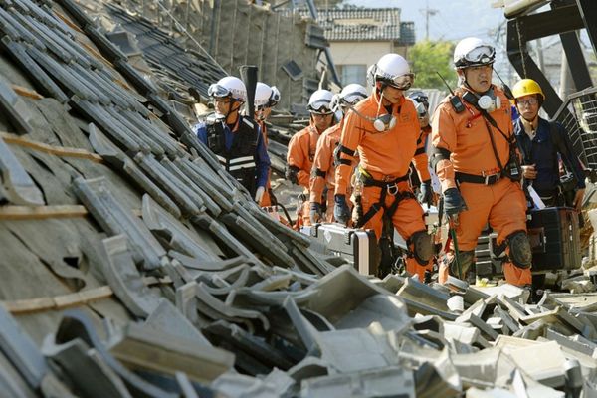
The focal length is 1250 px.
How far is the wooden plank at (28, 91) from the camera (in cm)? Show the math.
Edge pixels: (12, 87), (43, 97)
Physical size ≈ 17.0 cm
Apparent size = sqrt((43 - 12)^2 + (97 - 87)^2) = 33 px
Distance = focal length * physical size / apparent size = 1250 * 17.0 / 33 = 643.9 cm
